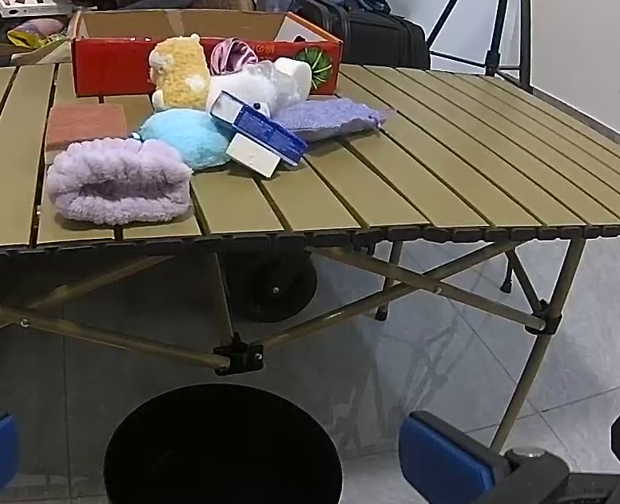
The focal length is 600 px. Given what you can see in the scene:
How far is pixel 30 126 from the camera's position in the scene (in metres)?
0.56

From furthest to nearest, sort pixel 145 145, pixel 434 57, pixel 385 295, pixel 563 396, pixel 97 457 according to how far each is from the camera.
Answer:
pixel 434 57, pixel 563 396, pixel 97 457, pixel 385 295, pixel 145 145

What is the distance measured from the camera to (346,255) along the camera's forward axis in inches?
21.42

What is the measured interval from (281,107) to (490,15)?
51.96 inches

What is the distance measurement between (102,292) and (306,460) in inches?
28.39

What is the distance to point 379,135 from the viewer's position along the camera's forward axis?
647 millimetres

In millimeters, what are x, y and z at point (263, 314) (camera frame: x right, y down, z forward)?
(-88, 118, 1125)

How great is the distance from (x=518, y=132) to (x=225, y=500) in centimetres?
59.2

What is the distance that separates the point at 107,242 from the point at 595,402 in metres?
1.02

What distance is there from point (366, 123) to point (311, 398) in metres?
0.53

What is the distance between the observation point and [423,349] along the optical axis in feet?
3.75

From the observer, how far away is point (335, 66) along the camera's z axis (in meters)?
0.74

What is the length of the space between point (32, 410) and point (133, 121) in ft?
1.75

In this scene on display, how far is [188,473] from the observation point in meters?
0.63

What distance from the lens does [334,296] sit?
1253mm

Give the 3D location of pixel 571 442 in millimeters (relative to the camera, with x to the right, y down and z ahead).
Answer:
(479, 330, 958)

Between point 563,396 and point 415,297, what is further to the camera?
point 415,297

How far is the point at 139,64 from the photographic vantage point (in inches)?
25.95

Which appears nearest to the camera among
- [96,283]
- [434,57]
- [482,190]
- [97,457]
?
[96,283]

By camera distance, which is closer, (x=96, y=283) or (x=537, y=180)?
(x=96, y=283)

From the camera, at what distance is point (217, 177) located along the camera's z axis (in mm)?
494

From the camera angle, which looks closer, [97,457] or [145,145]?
[145,145]

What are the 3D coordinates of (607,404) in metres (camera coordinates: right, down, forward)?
(0.603, 0.291, 1.057)
